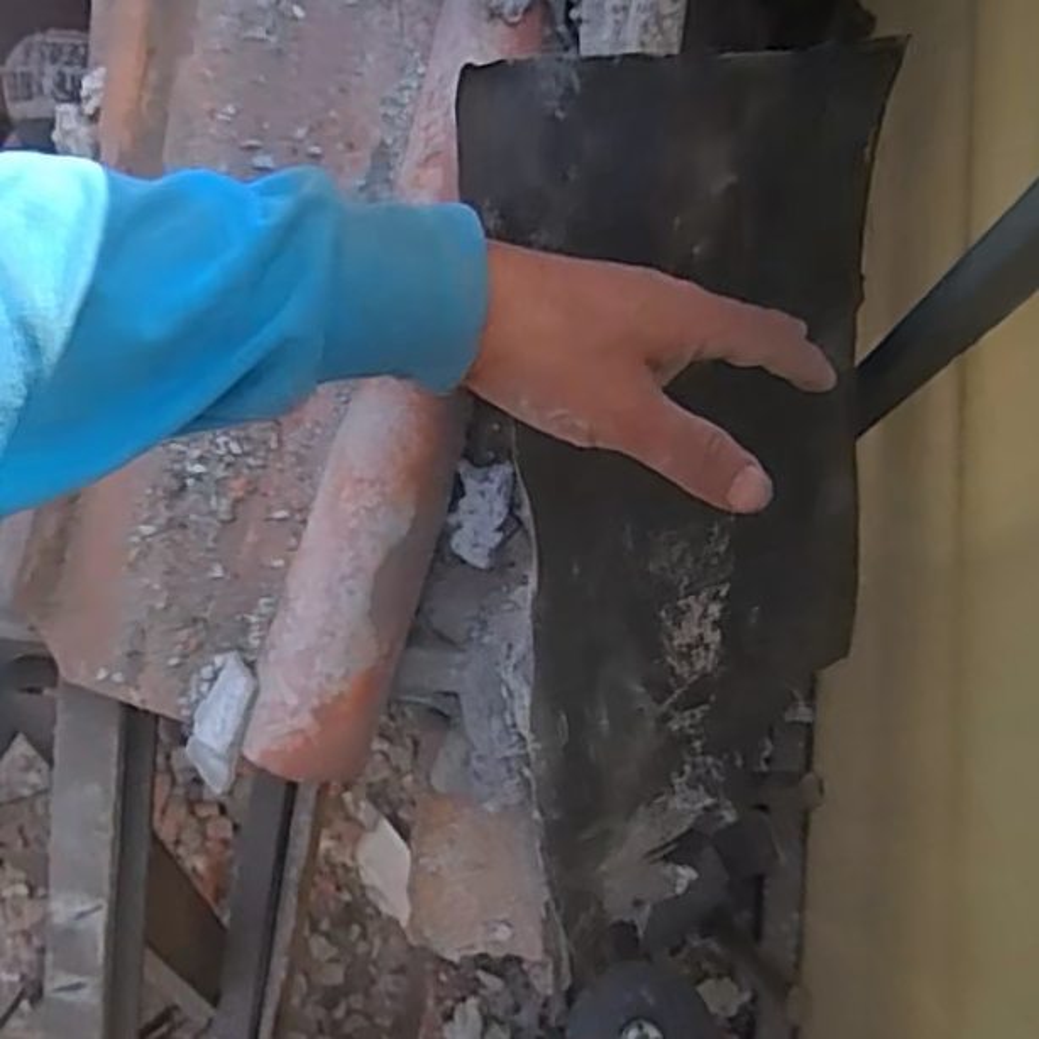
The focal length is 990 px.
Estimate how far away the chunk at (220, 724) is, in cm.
54.0
